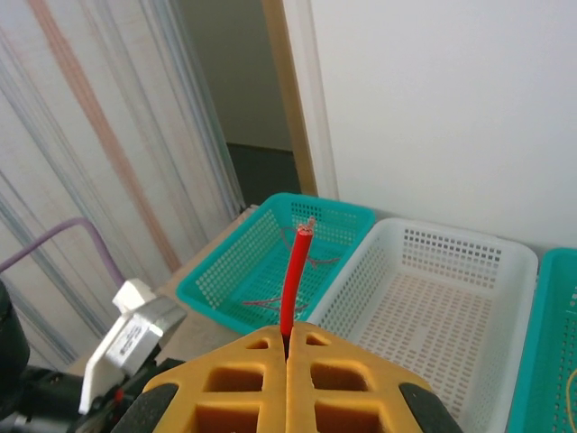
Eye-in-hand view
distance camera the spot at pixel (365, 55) Approximately 657 mm.
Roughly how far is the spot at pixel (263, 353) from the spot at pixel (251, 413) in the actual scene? Approximately 17 mm.
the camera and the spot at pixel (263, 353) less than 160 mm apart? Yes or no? Yes.
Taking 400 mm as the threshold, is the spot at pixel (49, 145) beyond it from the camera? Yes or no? Yes.
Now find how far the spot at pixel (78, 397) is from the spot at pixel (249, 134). Approximately 3040 mm.
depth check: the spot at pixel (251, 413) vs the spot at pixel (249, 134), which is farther The spot at pixel (249, 134).
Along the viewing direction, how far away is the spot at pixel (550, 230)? Approximately 645 mm.
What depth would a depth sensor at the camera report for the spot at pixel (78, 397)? Approximately 233 mm.
